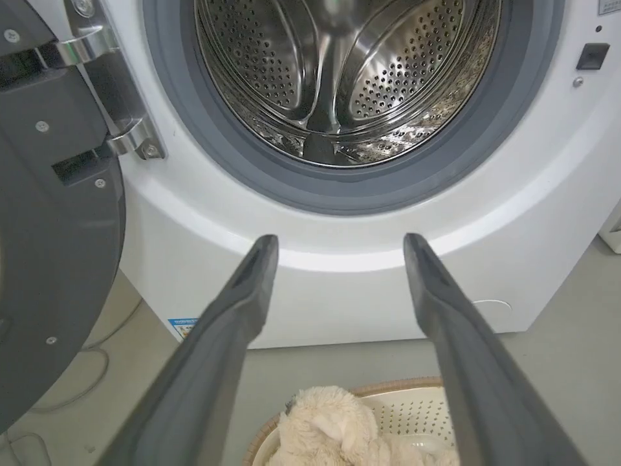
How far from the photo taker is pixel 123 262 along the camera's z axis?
422 millimetres

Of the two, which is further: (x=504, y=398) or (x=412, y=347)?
(x=412, y=347)

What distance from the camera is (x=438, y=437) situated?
41.7cm

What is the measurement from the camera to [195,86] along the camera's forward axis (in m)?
0.288

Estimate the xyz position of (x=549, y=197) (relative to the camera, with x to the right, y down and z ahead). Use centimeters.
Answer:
(26.4, -3.9, 32.0)

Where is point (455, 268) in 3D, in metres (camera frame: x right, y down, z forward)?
(0.192, 0.048, 0.404)

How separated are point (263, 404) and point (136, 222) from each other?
354 mm

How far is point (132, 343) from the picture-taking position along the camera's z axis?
25.89 inches

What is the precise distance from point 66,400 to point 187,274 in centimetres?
39.5

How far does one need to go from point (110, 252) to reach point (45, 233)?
0.054 meters

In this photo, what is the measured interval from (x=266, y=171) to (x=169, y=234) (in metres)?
0.135

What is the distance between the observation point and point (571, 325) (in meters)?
0.549

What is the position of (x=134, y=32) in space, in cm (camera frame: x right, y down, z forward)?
(-14.1, -16.1, 25.9)

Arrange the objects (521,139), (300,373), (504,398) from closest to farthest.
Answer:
1. (504,398)
2. (521,139)
3. (300,373)

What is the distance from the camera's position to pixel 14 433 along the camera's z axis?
0.558 metres

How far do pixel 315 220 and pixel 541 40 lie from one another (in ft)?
0.918

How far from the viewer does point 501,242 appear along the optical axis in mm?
369

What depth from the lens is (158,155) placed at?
328 millimetres

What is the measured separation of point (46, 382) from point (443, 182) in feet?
1.459

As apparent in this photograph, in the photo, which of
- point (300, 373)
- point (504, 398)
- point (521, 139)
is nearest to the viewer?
point (504, 398)

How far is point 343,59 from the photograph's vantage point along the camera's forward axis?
602mm

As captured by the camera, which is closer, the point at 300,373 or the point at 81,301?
the point at 81,301

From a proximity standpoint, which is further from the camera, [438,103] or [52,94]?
[438,103]
